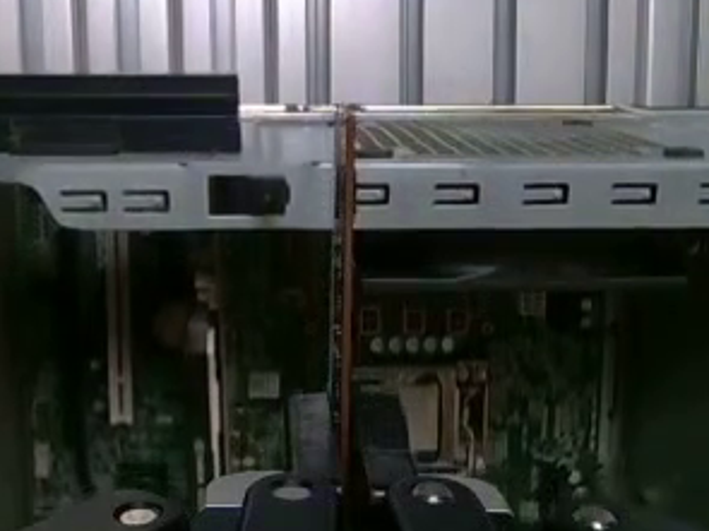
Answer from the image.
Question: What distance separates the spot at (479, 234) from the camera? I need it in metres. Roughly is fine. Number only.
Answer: 0.26

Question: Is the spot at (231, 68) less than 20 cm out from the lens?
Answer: no

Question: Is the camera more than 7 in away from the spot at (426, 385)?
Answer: yes

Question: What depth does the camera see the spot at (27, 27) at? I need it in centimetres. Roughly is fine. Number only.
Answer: 37

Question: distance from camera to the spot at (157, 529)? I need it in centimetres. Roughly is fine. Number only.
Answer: 11

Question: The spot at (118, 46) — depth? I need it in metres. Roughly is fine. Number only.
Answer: 0.38

